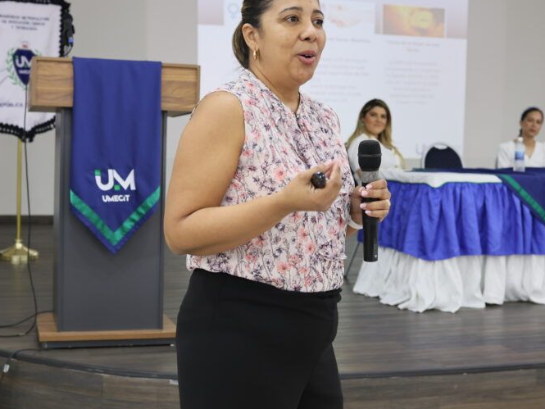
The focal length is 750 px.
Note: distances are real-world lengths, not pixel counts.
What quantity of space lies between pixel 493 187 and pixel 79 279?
93.6 inches

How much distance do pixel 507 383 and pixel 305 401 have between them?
5.72ft

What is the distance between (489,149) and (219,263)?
820cm

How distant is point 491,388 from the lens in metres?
2.83

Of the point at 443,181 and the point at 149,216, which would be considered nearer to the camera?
the point at 149,216

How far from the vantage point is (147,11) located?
24.4 feet

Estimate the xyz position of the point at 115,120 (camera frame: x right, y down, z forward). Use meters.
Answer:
(-0.57, -0.31, 2.72)

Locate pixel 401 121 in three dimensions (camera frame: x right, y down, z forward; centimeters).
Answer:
(143, -92, 842)

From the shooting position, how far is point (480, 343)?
3246mm

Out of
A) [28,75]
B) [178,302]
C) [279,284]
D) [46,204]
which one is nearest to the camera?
[279,284]

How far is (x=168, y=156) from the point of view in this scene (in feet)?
24.4

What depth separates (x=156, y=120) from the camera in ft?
9.09

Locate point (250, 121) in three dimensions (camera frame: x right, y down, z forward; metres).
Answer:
(-0.04, -0.14, 1.25)

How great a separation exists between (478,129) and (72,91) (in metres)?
6.98

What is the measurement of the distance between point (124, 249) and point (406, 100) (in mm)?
6124

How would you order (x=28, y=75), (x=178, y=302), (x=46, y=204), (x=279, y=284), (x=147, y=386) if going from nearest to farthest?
(x=279, y=284) → (x=147, y=386) → (x=178, y=302) → (x=28, y=75) → (x=46, y=204)

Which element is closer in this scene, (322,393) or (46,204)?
(322,393)

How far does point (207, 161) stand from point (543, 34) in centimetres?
898

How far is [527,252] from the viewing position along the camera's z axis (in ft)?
13.7

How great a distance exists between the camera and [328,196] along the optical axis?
1095 millimetres

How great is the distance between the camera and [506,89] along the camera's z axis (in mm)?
9082

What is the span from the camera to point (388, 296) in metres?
4.20

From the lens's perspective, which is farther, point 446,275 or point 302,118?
point 446,275
